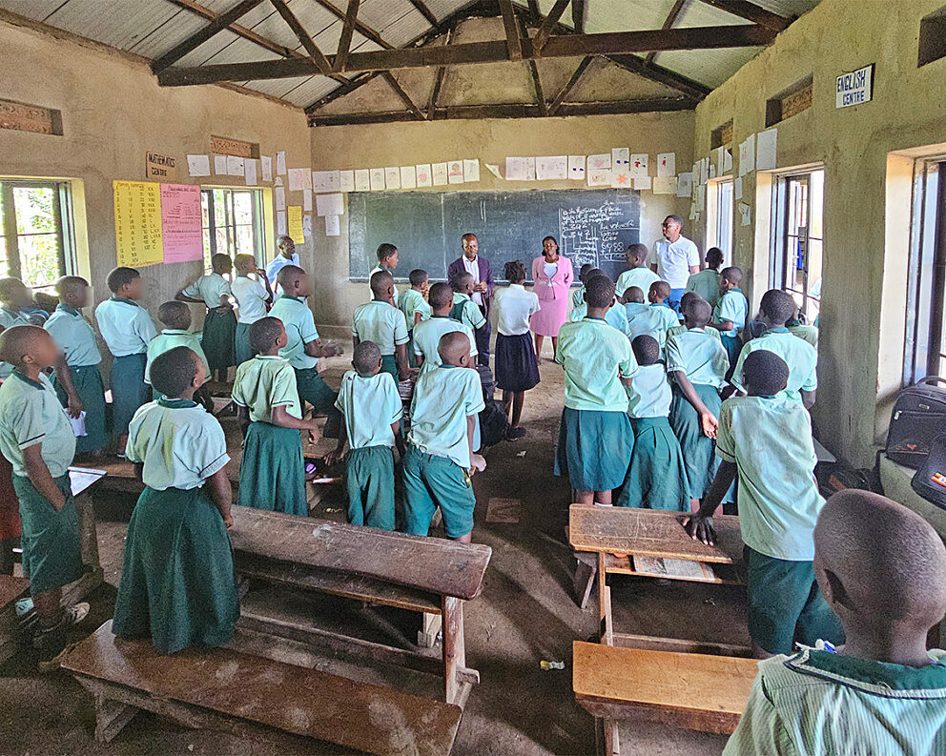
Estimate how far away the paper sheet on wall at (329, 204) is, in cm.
872.7
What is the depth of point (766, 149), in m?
4.945
